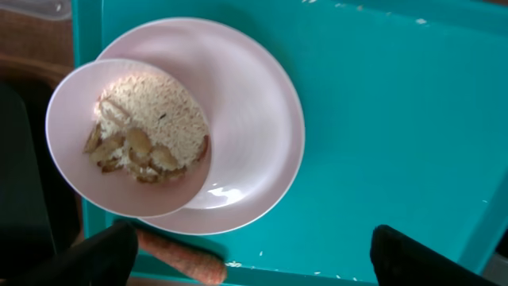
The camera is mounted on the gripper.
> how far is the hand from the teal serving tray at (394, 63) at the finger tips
19.9 cm.
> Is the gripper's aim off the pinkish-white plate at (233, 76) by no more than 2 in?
Yes.
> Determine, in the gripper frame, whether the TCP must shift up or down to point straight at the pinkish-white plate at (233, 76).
Up.
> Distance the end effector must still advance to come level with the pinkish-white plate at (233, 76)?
14.5 cm.
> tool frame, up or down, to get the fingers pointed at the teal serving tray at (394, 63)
Up.
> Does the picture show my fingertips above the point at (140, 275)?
Yes.
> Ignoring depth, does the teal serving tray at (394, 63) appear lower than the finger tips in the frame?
No.
